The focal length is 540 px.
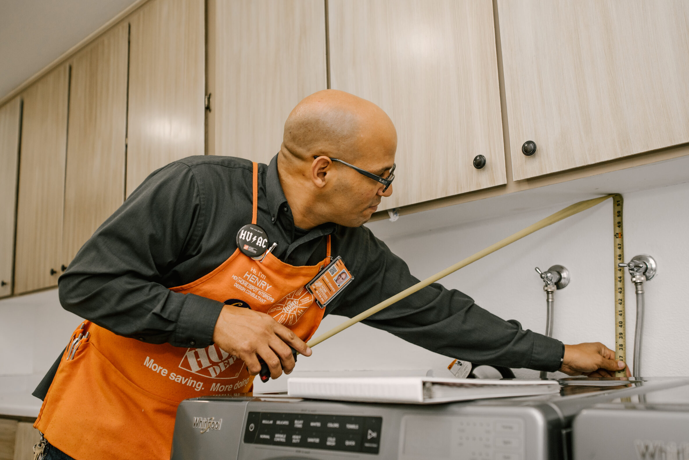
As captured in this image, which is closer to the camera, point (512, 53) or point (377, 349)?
point (512, 53)

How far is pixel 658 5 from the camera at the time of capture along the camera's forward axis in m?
0.88

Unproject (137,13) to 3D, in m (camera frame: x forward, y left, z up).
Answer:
(2.05, 0.78, 0.81)

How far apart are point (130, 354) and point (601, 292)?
0.96 metres

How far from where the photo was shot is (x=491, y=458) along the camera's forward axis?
1.64 feet

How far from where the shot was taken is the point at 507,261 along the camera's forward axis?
53.0 inches

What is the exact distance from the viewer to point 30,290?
2.31 metres

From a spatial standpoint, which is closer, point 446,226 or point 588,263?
point 588,263

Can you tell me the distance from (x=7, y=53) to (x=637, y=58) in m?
2.50

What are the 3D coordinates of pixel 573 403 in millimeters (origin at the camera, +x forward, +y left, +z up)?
(542, -228, -173)

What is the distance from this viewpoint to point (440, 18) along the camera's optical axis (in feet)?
3.83

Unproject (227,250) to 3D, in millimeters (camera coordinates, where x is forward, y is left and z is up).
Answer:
(952, 206, -36)

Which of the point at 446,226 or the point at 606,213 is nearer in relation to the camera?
the point at 606,213

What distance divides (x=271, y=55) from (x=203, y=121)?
31cm

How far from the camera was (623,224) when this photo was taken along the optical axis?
1.18 metres

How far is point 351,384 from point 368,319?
0.53 m

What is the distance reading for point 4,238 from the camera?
2568 mm

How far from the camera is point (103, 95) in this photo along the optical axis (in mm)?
2140

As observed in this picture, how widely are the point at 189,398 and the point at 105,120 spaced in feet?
5.14

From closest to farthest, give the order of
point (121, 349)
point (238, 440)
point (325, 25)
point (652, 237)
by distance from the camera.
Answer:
point (238, 440) → point (121, 349) → point (652, 237) → point (325, 25)

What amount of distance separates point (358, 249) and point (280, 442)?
515 millimetres

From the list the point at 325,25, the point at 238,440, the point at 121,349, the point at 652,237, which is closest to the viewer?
the point at 238,440

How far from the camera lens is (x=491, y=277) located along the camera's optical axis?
1.37 m
